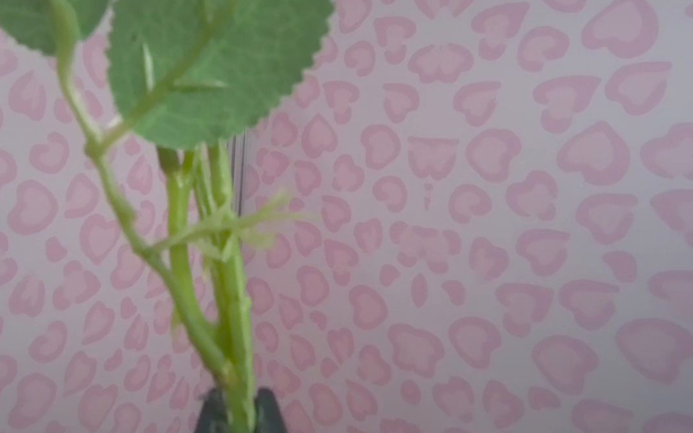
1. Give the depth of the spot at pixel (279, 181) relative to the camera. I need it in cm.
The depth is 84.6cm.
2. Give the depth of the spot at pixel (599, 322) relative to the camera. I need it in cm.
The depth is 66.8cm.
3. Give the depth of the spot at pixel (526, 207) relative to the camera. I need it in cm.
The depth is 68.2cm.
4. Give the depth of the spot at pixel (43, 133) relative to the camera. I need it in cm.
The depth is 52.7cm.
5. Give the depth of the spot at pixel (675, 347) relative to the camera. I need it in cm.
The depth is 64.1cm.
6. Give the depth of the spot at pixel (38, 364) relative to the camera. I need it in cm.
The depth is 57.6cm.
